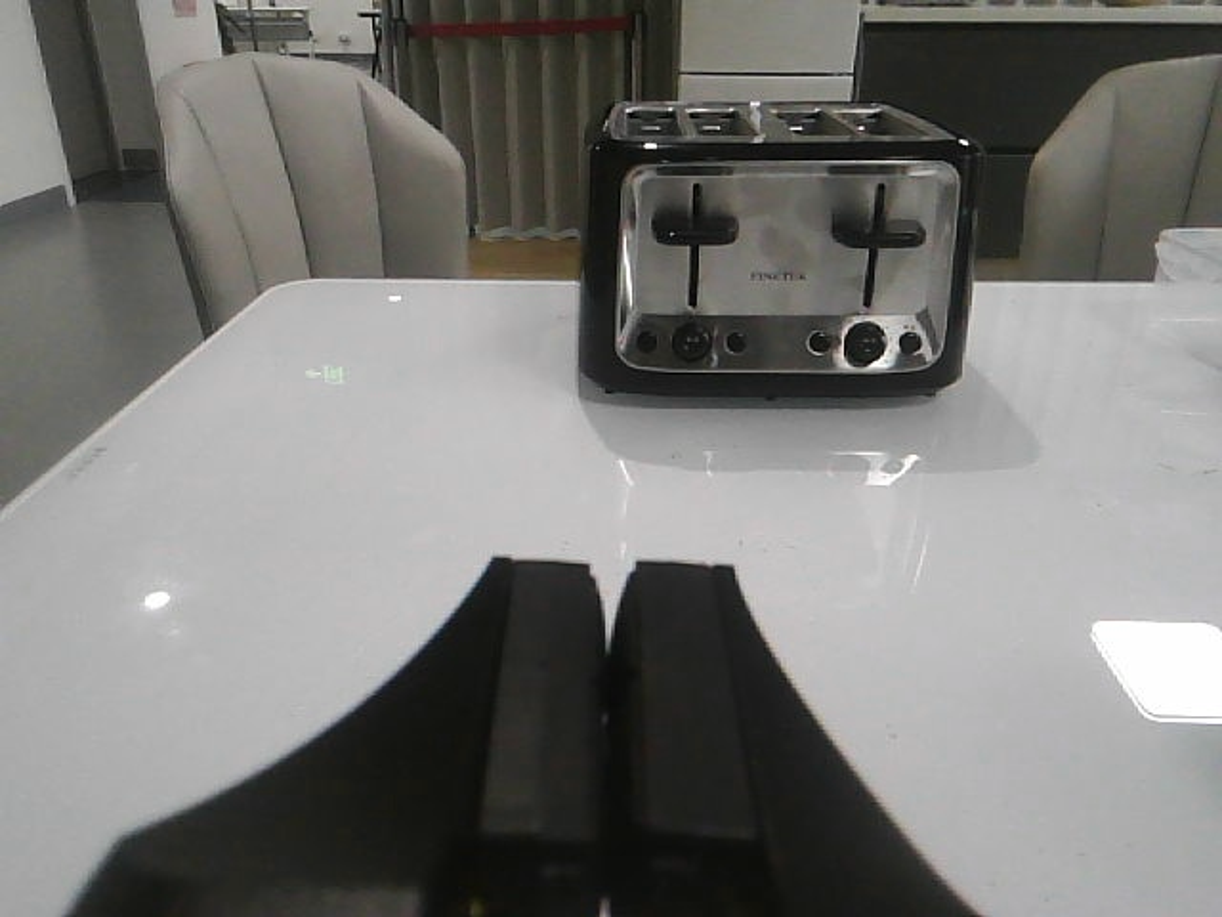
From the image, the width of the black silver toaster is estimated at 252 mm.
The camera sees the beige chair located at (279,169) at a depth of 1520 mm.
